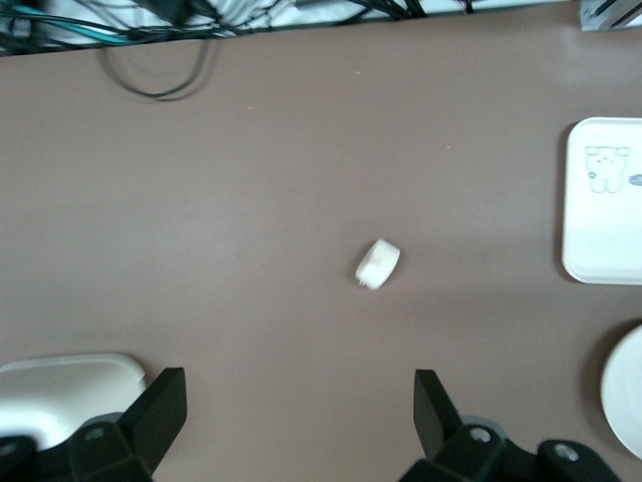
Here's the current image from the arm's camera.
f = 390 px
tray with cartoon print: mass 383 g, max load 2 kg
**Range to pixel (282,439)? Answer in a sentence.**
Seen from the camera, pixel (282,439) lies at a depth of 0.537 m.

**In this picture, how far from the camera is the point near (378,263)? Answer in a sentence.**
From the look of it, the point near (378,263) is 0.500 m from the camera.

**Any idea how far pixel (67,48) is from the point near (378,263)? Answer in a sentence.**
Between pixel (67,48) and the point near (378,263), the distance is 0.529 m.

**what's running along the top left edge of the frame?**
It's a tangle of cables, mostly dark with a teal one among them.

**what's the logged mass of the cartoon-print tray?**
383 g

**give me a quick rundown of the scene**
A wrist or gripper camera looks at a brownish-grey surface with black gripper parts along the bottom edge. A small white piece sits near the middle, with a white tray with a cartoon animal drawing and a round white item cut off at the right. There's also a pale, shiny object at the lower left and a bundle of cables across the top.

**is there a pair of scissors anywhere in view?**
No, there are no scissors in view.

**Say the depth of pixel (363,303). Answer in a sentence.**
The picture puts pixel (363,303) at a depth of 0.536 m.

